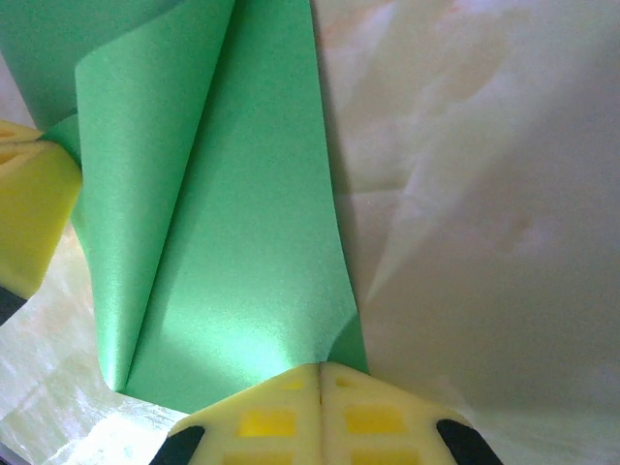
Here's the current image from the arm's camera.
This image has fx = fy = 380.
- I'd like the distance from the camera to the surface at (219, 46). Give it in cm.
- 7.1 cm.
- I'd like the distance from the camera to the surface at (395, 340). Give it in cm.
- 8.0 cm.
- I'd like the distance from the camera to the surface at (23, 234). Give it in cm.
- 9.5 cm.
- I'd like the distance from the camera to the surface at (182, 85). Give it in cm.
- 7.2 cm.
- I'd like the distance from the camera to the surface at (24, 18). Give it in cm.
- 10.0 cm.
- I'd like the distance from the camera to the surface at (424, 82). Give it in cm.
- 6.0 cm.
